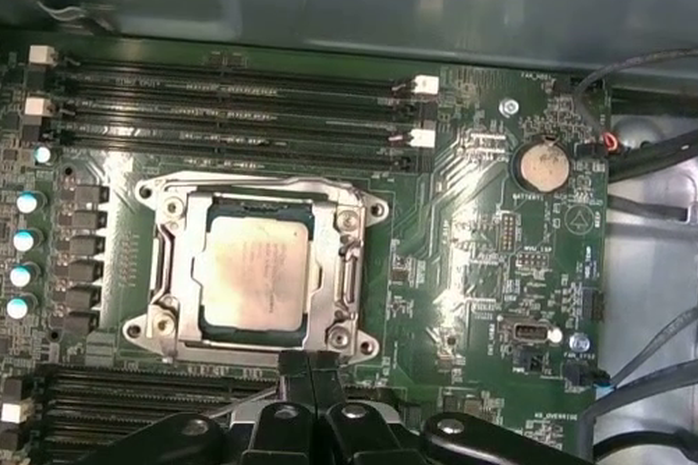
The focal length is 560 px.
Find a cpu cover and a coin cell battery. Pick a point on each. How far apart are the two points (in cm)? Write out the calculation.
Cpu cover: at (195, 274), depth ~ 21.7 cm
Coin cell battery: at (544, 162), depth ~ 22.2 cm
Offset in the image plane ~ 14.6 cm
Depth offset = 22.2 - 21.7 = 0.5 cm
Straight-line distance = sqrt(offset in the image plane**2 + depth offset**2) = sqrt(14.6**2 + 0.5**2) = 14.6 cm
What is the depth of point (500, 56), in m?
0.221
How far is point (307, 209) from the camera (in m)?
0.221
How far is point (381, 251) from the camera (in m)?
0.225
